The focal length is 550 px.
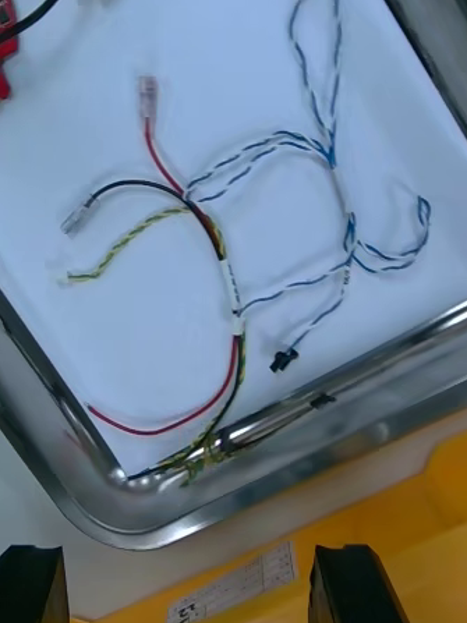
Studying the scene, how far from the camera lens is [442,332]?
24.0 cm

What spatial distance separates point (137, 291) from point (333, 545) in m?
0.14

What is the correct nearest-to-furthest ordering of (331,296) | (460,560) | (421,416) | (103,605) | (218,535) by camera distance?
(460,560), (421,416), (331,296), (218,535), (103,605)

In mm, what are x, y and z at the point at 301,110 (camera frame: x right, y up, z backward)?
(28, 82, -224)

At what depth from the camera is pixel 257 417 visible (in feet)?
0.86

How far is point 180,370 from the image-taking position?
26.2 centimetres

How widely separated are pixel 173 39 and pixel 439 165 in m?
0.12

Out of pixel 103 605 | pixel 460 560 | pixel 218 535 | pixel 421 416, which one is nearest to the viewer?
pixel 460 560

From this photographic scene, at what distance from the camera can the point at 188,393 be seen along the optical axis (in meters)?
0.27

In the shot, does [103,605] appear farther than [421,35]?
Yes

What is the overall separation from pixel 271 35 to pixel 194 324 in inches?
4.97

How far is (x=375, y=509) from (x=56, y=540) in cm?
17.4

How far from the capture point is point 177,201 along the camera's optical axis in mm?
239

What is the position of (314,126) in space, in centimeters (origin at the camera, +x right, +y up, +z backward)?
(3.3, 7.6, -22.5)

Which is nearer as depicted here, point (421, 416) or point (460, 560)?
point (460, 560)

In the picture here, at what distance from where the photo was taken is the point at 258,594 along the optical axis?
0.23 meters

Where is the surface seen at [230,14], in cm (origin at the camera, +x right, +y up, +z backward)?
(-0.1, 11.9, -21.7)

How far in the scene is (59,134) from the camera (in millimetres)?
237

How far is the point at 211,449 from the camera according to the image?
0.879ft

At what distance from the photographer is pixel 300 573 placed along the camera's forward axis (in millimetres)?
227

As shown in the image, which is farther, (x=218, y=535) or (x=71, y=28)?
(x=218, y=535)

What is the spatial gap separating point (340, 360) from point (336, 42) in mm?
133

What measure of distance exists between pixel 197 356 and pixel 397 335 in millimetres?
90
